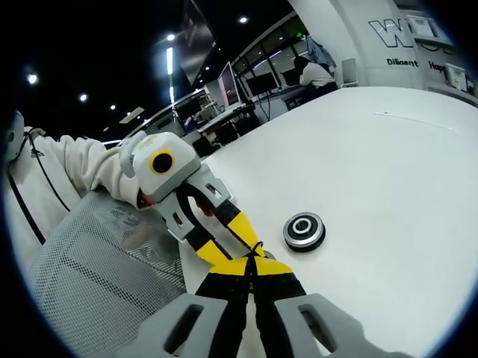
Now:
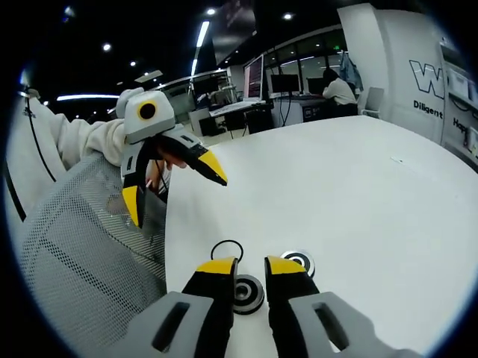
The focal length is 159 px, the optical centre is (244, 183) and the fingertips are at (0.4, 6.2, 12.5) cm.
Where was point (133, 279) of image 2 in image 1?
[157, 291]
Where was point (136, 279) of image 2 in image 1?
[160, 291]
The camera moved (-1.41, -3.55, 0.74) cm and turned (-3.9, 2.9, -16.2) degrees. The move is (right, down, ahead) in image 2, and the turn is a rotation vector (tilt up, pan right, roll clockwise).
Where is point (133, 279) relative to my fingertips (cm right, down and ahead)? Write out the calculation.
In image 1: (157, 291)
Lens distortion: too large to triangulate
Estimated depth ~ 13.9 cm
Right of the camera ~ -14.5 cm
Down from the camera ~ 12.5 cm
From the fingertips = (right, down, depth) - fingertips = (-14.5, 12.5, 13.9) - (0.4, 6.2, 12.5) = (-14.9, 6.3, 1.4) cm
Between the fingers? no
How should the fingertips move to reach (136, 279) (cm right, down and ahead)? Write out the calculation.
In image 1: (160, 291)
Lens distortion: too large to triangulate
Estimated depth ~ 14.3 cm
Right of the camera ~ -14.3 cm
Down from the camera ~ 12.7 cm
From the fingertips = (right, down, depth) - fingertips = (-14.3, 12.7, 14.3) - (0.4, 6.2, 12.5) = (-14.7, 6.5, 1.8) cm
Between the fingers? no
